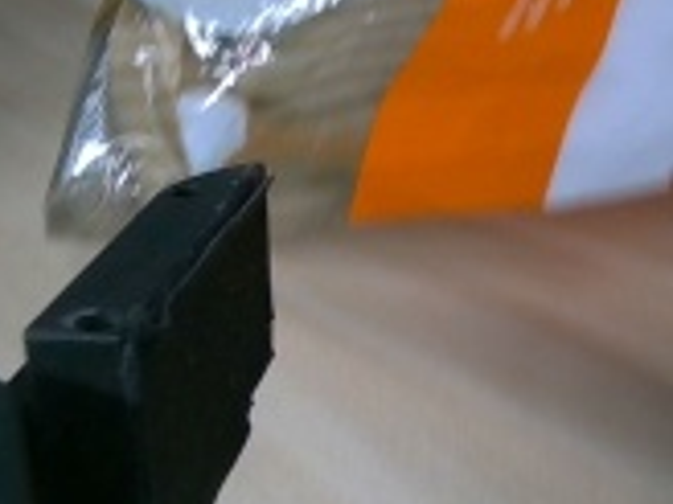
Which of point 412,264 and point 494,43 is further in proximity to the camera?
point 412,264

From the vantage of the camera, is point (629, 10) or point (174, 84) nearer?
point (629, 10)

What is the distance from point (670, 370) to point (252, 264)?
0.239ft

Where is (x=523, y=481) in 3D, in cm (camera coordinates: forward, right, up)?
(13.7, 2.9, -3.5)

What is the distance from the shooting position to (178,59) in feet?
0.60

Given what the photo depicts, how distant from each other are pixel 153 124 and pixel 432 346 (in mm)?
75

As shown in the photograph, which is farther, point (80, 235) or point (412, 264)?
point (80, 235)

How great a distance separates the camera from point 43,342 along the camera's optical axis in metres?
0.07

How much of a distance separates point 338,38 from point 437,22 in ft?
0.07

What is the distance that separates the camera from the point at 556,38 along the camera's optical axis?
12.7cm

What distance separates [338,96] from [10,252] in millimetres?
110

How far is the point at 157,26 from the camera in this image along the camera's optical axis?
188 millimetres

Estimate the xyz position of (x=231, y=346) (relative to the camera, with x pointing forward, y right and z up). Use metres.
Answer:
(0.086, -0.009, -0.009)

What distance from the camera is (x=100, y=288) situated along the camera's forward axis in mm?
75

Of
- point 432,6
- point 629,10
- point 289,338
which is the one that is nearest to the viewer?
point 629,10

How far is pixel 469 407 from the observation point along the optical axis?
146 millimetres

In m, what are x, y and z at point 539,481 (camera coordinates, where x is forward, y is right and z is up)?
(0.135, 0.031, -0.034)

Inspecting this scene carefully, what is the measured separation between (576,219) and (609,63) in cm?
4.0

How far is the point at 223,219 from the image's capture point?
0.284 ft

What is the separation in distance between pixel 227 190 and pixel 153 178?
0.323ft

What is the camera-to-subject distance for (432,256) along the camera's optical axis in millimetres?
162

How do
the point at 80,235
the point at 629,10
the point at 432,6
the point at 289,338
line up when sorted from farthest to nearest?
the point at 80,235 → the point at 289,338 → the point at 432,6 → the point at 629,10

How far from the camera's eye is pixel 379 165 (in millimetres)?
132
